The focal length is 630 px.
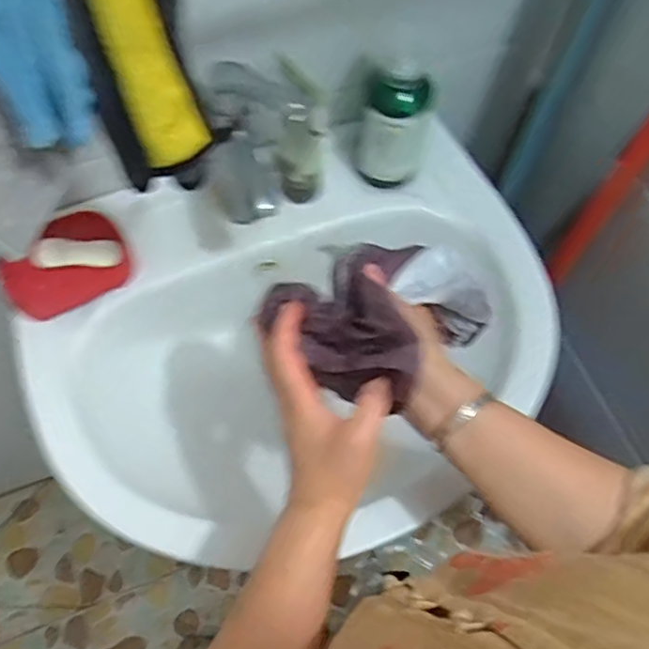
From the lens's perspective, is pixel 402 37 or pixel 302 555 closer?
pixel 302 555

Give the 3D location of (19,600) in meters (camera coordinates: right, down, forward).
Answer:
(-0.656, 0.593, 1.329)

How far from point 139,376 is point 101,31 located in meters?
0.429

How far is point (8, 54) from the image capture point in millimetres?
357

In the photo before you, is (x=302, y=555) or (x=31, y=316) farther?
(x=31, y=316)

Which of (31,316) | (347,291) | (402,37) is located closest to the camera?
(347,291)

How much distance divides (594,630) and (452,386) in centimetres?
23.1

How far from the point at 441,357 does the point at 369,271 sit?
0.103 meters

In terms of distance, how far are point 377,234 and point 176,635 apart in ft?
3.244

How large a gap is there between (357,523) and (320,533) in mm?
166

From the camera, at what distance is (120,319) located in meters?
0.707

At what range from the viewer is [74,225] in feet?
2.248

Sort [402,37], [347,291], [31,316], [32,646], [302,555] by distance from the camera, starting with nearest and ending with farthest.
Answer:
[302,555] → [347,291] → [31,316] → [402,37] → [32,646]

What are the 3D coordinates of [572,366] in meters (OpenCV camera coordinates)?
(0.354, 0.061, 0.901)

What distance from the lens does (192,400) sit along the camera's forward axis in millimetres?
738

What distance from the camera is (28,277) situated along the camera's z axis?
0.651 m

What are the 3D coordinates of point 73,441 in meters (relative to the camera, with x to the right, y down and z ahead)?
(-0.243, 0.114, 0.604)

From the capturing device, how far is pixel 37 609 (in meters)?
1.314

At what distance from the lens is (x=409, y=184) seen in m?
0.756

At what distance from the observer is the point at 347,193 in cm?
75.0

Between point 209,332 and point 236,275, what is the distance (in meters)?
0.076

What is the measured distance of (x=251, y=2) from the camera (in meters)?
0.717

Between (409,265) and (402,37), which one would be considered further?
(402,37)
